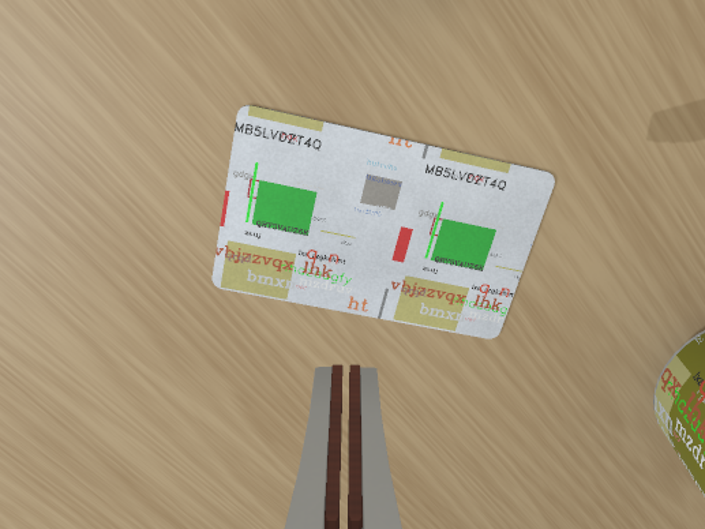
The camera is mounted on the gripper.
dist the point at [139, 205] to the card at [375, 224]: 0.064 m.
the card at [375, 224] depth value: 0.179 m.
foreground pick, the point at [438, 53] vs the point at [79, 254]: The point at [438, 53].
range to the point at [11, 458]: 0.217 m.
